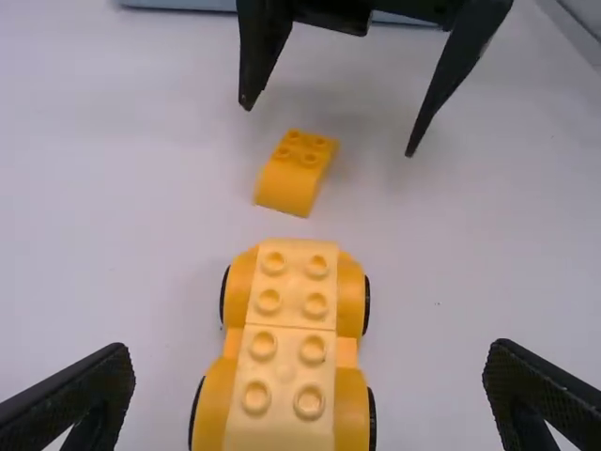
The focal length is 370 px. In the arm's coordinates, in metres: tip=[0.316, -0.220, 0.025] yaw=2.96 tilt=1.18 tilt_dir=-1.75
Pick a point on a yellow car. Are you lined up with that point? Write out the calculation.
Yellow car: at (289, 324)
Spot straight below the gripper: (311, 391)
Gap right in the image ~ -0.008 m
Gap up in the image ~ 0.022 m
Image right, in the arm's axes = (cos(yaw), sin(yaw)) = (cos(2.96), sin(2.96)) = (-0.984, 0.181)
Image up, in the arm's axes = (-sin(yaw), cos(yaw)) = (-0.181, -0.984)
Move = gap right * image right + gap up * image up = -0.008 * (-0.984, 0.181) + 0.022 * (-0.181, -0.984) = (0.004, -0.023) m
New position = tip + move = (0.316, -0.220) + (0.004, -0.023) = (0.320, -0.243) m
Distance to move = sqrt(0.004**2 + (-0.023)**2) = 0.023 m
Lined up (within 0.02 m)? 0.023 >= 0.02, so no
